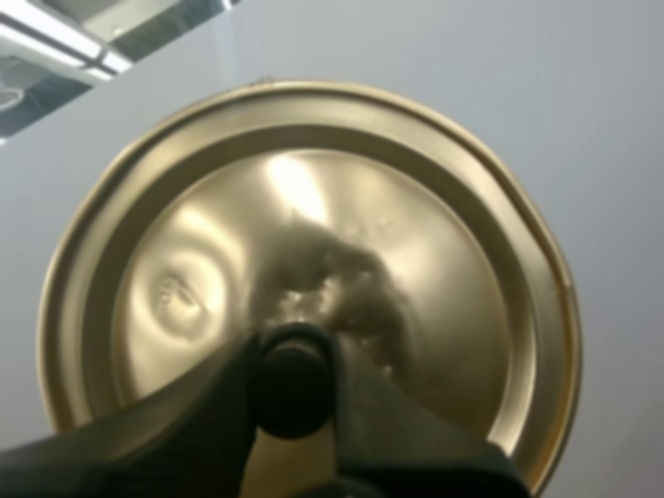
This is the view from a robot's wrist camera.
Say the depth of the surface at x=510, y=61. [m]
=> 0.392 m
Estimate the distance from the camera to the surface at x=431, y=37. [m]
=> 0.399 m
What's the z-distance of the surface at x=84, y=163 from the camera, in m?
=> 0.435 m
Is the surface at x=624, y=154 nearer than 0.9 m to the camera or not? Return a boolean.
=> true
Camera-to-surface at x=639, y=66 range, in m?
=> 0.381 m
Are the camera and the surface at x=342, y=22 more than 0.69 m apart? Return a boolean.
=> false
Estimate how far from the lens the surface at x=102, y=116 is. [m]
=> 0.430 m
